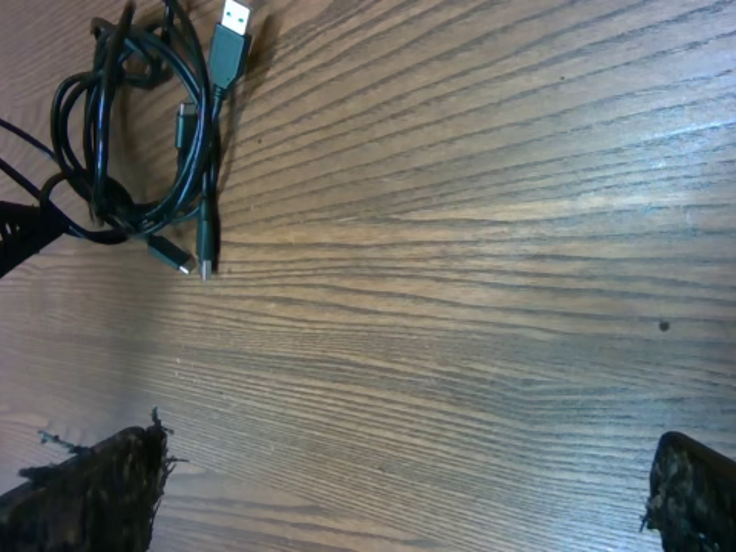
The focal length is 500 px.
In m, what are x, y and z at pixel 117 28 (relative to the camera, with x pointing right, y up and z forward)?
(-0.144, 0.144, 0.299)

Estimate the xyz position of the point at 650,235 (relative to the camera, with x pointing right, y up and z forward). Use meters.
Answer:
(0.098, 0.014, 0.163)

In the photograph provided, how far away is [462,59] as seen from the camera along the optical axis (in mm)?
196

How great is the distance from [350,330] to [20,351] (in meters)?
0.439

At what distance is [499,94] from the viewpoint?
0.189m

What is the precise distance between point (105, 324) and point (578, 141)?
38.1 cm

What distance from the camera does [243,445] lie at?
1.074 ft

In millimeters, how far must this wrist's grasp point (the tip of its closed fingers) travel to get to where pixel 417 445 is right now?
155

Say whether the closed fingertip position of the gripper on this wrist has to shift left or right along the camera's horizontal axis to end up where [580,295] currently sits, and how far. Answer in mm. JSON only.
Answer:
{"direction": "right", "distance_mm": 72}

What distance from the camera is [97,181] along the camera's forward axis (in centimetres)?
31.9

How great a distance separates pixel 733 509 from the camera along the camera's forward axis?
0.068 m

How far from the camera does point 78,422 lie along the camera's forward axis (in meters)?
0.475

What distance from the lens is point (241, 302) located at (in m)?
0.305

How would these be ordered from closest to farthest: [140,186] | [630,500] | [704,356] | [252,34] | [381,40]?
[704,356], [630,500], [381,40], [252,34], [140,186]

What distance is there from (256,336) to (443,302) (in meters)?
0.131

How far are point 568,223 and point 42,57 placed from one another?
423 mm

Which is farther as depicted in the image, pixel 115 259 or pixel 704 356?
pixel 115 259

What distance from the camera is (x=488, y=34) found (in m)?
0.187

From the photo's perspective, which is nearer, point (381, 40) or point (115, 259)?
point (381, 40)

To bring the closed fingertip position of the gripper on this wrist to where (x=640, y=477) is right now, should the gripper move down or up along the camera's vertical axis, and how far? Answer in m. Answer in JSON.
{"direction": "down", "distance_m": 0.042}

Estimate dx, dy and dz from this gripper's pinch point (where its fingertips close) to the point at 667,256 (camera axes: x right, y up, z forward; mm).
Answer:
(94, 41, 66)

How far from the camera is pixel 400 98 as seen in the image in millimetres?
215

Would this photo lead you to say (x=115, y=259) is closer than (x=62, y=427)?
Yes

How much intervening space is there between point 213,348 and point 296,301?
0.086 m

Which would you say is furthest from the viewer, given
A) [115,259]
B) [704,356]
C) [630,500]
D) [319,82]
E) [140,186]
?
[115,259]

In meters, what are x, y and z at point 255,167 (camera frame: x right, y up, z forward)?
(-0.061, 0.059, 0.278)

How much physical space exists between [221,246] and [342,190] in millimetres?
101
